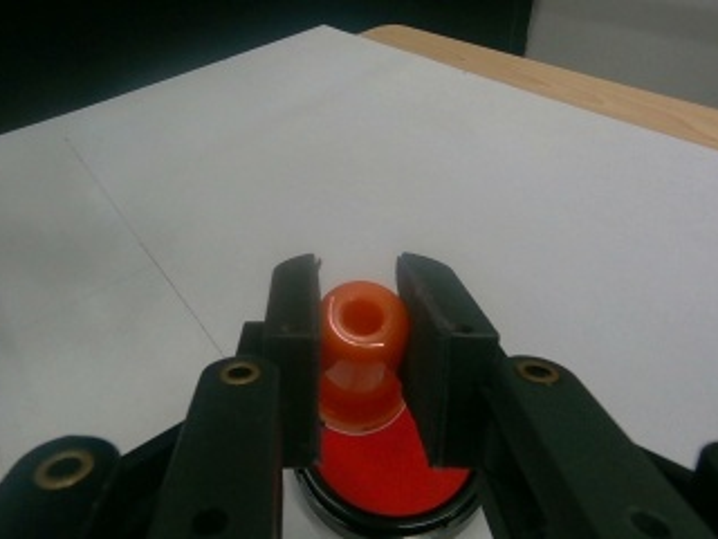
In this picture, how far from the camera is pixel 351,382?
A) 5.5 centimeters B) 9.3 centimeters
B
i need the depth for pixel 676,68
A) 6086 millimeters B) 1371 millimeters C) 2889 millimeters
B
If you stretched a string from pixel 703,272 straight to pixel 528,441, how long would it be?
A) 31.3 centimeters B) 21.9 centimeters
B
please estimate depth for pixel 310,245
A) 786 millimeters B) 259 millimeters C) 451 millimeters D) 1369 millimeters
B
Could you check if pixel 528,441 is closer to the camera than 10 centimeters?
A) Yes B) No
A
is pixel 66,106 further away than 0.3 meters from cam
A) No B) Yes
B
